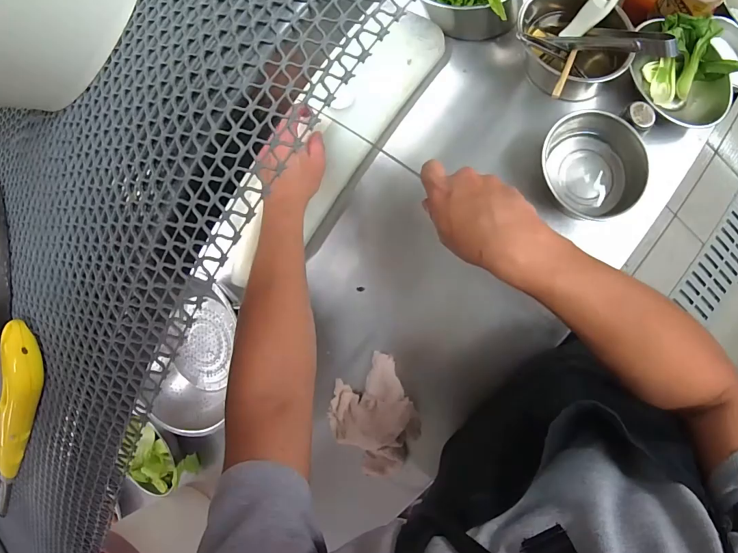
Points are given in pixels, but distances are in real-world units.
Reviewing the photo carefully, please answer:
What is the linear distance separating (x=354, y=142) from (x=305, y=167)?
0.326 feet

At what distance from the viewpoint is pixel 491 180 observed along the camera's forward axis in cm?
34.4

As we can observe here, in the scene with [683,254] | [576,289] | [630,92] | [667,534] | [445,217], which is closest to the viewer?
[667,534]

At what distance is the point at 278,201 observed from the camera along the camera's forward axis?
0.45m

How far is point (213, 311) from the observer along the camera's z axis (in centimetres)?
59.2

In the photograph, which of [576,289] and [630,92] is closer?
[576,289]

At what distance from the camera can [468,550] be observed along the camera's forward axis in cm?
20.0

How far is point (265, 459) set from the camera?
0.988ft

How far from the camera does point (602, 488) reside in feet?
0.68

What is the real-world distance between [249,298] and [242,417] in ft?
0.41

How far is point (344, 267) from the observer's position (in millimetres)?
572

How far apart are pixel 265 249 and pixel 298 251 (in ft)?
0.12

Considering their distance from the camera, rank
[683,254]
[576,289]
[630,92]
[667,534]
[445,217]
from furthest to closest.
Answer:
[683,254] > [630,92] > [445,217] > [576,289] > [667,534]

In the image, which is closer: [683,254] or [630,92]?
[630,92]

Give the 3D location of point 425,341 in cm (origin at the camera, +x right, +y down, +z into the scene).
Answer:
(7.3, 8.5, 54.5)

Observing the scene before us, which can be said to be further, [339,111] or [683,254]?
[683,254]

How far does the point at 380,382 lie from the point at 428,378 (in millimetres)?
65

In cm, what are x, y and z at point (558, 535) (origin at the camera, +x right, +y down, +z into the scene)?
(9.9, 13.9, 17.7)

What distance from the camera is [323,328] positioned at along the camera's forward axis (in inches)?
23.31

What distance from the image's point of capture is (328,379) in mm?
585

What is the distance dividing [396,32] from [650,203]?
0.41 meters

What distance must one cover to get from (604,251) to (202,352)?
58.2 cm

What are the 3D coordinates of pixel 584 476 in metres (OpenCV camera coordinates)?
(0.138, 0.129, 0.225)
